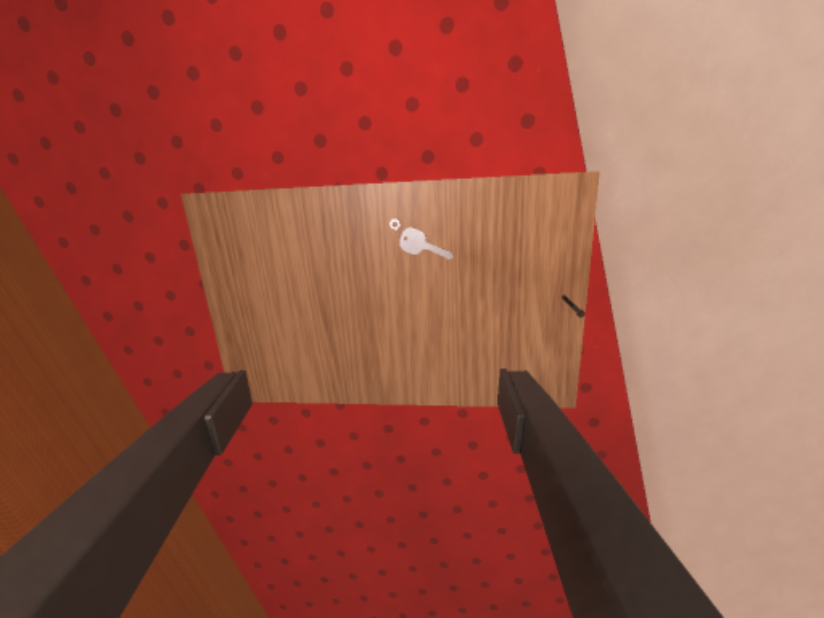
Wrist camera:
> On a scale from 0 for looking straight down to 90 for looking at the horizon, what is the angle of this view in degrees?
21
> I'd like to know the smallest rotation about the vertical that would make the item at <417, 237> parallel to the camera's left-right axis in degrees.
21
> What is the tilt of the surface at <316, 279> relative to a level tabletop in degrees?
0
